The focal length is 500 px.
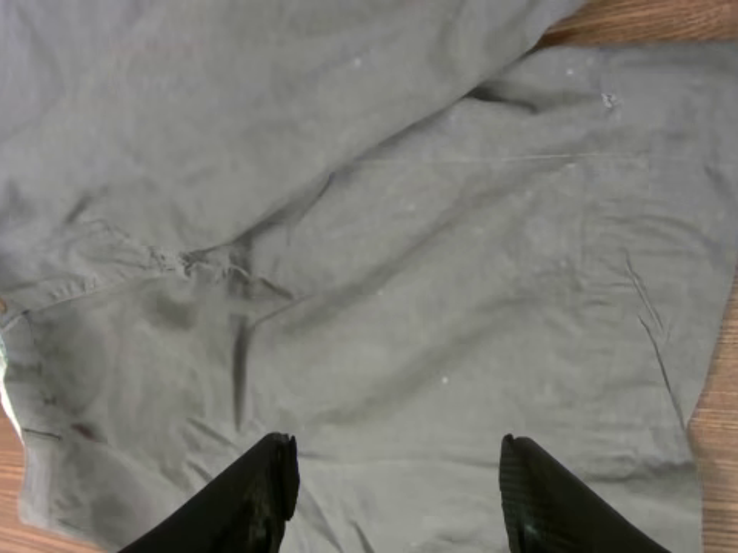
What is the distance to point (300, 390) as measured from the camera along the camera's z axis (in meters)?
0.30

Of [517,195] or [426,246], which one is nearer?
[517,195]

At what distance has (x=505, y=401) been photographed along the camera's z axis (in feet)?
0.85

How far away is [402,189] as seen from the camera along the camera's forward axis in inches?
9.80

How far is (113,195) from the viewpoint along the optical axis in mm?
320

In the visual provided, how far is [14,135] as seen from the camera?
0.34 meters

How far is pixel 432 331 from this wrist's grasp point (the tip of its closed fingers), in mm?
171

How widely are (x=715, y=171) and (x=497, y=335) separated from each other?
0.396 ft

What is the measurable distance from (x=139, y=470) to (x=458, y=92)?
0.34 meters

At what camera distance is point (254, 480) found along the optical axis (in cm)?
7.3

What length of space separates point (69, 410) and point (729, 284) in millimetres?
425

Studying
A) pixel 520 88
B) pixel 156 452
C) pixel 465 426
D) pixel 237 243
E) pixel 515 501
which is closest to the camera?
pixel 515 501

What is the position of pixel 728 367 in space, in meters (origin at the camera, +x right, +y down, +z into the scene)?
(0.162, 0.041, 0.215)

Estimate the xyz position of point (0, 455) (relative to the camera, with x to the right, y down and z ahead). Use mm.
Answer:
(-333, 163, 469)

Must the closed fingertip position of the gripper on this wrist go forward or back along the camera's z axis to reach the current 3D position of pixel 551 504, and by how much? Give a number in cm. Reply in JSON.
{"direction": "back", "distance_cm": 2.8}

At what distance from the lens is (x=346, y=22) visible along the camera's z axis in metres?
0.24

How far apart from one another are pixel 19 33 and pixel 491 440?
0.38 meters

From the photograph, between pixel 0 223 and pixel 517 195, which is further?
pixel 0 223

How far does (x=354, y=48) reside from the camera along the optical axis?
0.24m

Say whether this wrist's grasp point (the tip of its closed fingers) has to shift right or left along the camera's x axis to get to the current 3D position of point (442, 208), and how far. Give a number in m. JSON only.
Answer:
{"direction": "right", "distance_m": 0.031}

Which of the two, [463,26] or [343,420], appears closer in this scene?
[463,26]

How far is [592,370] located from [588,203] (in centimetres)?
8.2

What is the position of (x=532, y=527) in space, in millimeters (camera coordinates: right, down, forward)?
(26, 39, 76)

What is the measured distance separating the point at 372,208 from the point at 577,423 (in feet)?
0.50

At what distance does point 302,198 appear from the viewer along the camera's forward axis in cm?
27.3

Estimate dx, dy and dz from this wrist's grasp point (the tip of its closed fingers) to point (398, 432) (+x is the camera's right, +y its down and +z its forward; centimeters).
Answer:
(1.2, 5.5, 19.3)

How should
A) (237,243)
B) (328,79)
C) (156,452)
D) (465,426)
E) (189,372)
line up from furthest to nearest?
(156,452)
(189,372)
(237,243)
(465,426)
(328,79)
